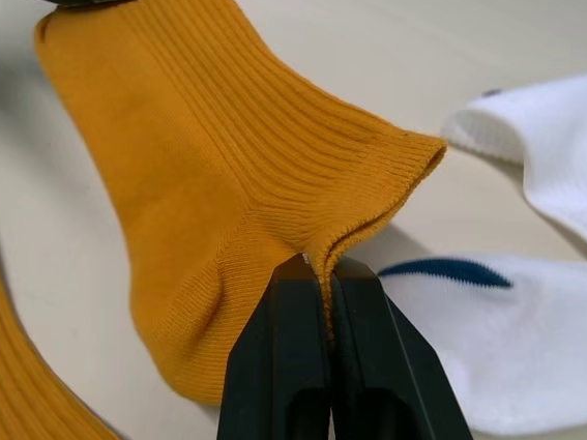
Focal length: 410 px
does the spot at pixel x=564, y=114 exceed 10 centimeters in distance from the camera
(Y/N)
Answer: Y
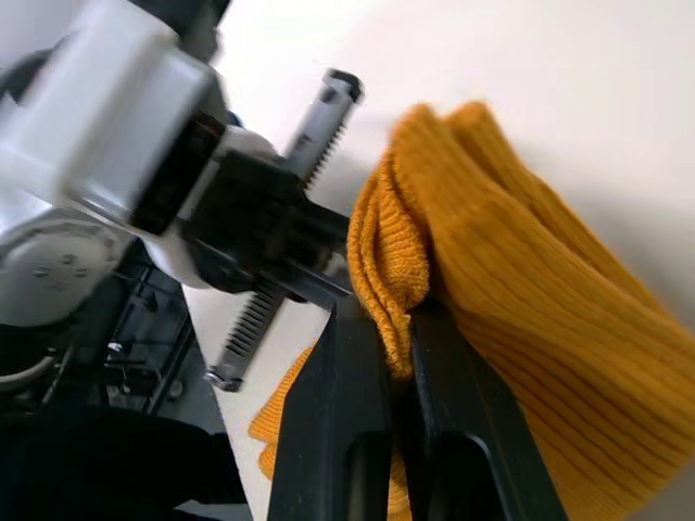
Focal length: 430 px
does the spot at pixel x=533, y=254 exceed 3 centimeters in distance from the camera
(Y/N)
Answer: Y
